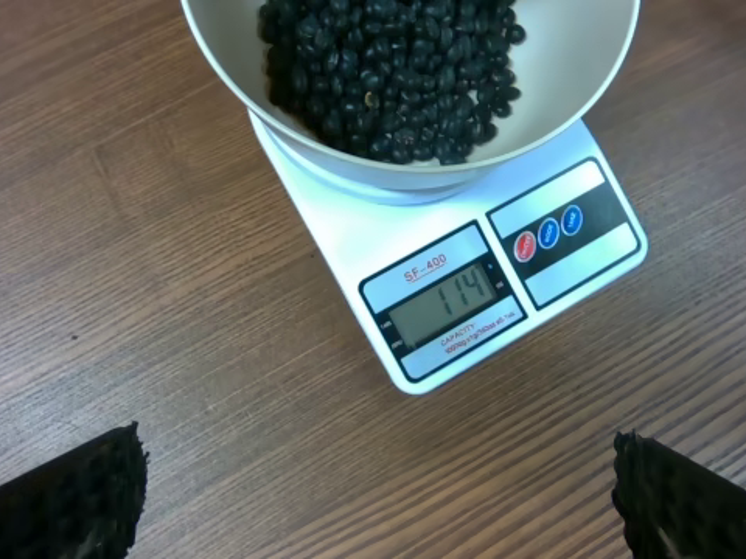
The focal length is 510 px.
**The white bowl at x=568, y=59 — how much sideways and how much up or down to line up? A rough figure will do. Answer in a sentence.**
For a straight-on approach to the white bowl, shift the end effector 8 cm right and 6 cm up.

**How far must the end effector move forward until its tips are level with the white scale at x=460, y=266? A rough figure will do. Answer in a sentence.**
Moving straight along its axis, the tool tip reaches the level of the white scale after 16 cm.

**If you want to line up with the white scale, is it a left or a right move? Answer in a sentence.**
In this image, the white scale sits on the gripper's right.

**Depth of the white bowl from the viewer? A rough figure will do. Answer in a sentence.**
The photo places the white bowl at a depth of 21 cm.

